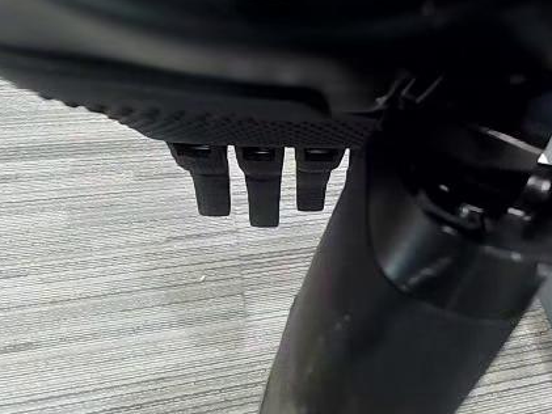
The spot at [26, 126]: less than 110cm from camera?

Yes.

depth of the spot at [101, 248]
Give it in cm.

About 63.2cm.

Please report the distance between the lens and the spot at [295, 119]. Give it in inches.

2.7in from the camera.

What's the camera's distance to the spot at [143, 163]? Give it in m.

That's 0.719m.

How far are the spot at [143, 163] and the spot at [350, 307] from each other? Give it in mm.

roughly 697mm

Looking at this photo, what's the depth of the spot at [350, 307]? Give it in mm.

The spot at [350, 307] sits about 72mm away.

